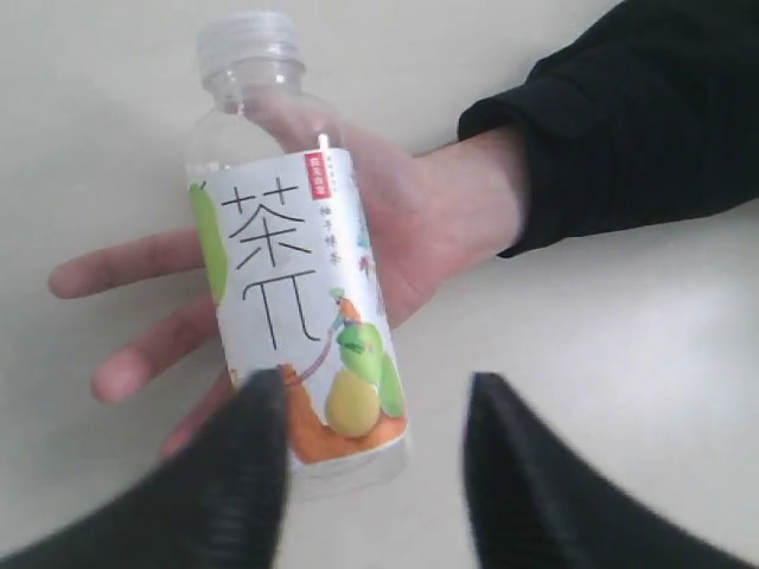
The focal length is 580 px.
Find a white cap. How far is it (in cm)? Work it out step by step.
Pixel: (246, 34)
Endpoints: (198, 52), (294, 28)
Apparent size = sqrt((294 - 198)^2 + (52 - 28)^2) = 99 px
Real size ≈ 3.0 cm
Depth = focal length * real size / apparent size = 580 * 3.0 / 99 = 17.6 cm
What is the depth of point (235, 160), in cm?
17.1
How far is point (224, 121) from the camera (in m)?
0.176
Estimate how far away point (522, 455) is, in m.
0.085
